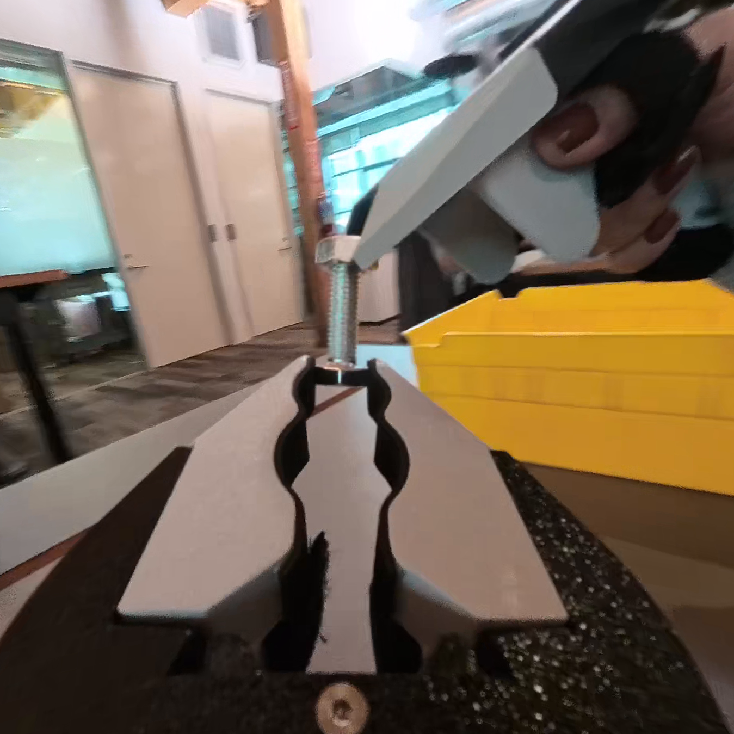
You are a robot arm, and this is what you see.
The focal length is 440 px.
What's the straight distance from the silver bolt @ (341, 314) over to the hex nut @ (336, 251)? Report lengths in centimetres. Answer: 2 centimeters.
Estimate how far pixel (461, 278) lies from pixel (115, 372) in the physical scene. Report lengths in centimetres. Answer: 332 centimeters.
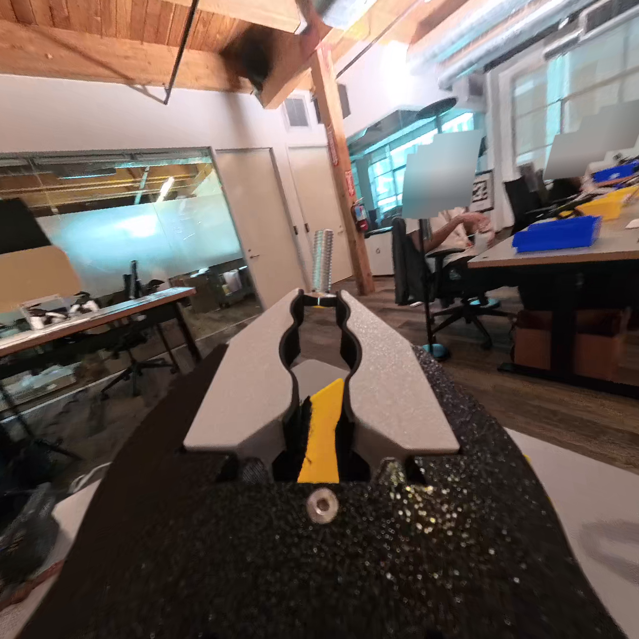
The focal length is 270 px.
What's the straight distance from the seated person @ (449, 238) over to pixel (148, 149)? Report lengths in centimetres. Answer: 356 centimeters.
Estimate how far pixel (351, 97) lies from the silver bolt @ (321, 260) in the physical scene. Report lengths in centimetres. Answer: 554 centimeters.
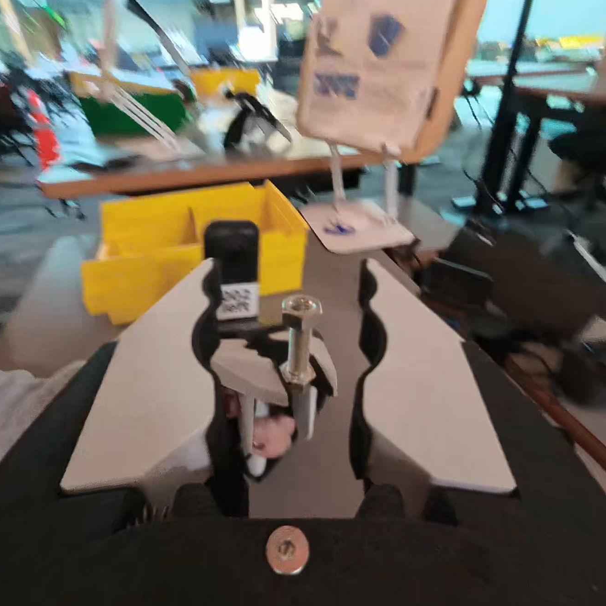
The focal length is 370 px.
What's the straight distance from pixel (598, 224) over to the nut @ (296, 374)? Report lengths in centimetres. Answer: 268 centimeters.
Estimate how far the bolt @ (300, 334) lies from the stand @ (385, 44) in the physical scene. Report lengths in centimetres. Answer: 58 centimeters.
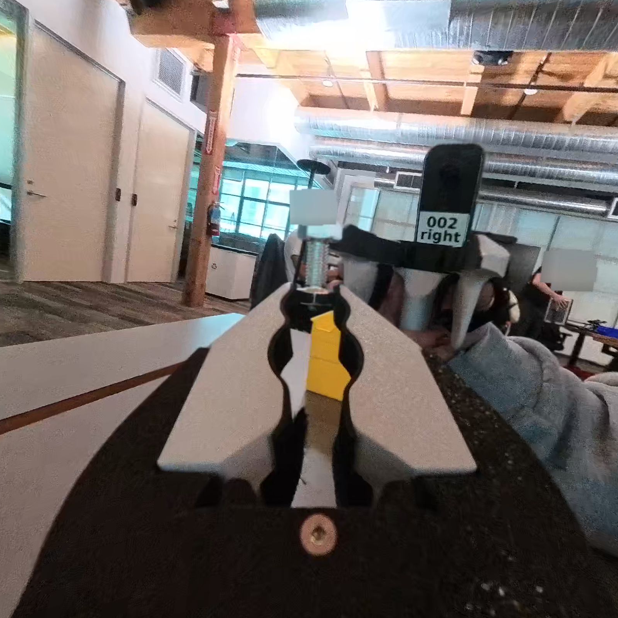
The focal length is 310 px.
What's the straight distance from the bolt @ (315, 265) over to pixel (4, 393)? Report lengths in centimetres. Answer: 34 centimeters.
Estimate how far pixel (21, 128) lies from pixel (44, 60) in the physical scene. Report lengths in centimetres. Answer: 70 centimeters.
